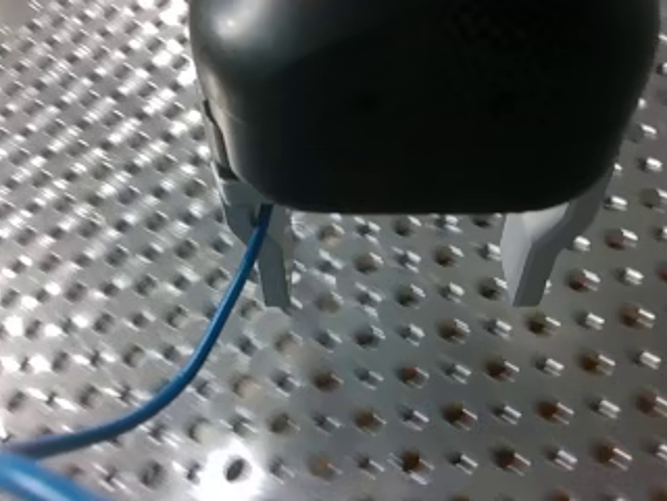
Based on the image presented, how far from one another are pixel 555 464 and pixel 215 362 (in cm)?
11.5

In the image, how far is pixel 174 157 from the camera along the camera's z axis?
26.9 cm

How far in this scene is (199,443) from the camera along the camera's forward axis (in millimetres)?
208

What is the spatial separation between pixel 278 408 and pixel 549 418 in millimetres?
86

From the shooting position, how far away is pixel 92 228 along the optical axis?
26.0cm

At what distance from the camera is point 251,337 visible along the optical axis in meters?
0.222

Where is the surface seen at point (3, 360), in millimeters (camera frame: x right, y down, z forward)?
(-123, 41, 239)

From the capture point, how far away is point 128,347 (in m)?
0.231

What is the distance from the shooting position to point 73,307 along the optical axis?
0.799 ft

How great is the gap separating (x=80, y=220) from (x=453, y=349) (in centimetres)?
16.1

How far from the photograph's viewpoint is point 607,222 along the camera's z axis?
8.42 inches

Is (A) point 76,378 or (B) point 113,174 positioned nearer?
(A) point 76,378

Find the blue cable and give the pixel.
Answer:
[205, 349]

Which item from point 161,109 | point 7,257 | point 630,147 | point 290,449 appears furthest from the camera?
point 161,109

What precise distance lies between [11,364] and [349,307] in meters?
0.128

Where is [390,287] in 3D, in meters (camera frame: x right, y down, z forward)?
(0.020, 0.013, 0.220)

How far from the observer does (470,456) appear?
0.188 m

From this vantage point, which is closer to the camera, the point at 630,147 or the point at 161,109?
the point at 630,147
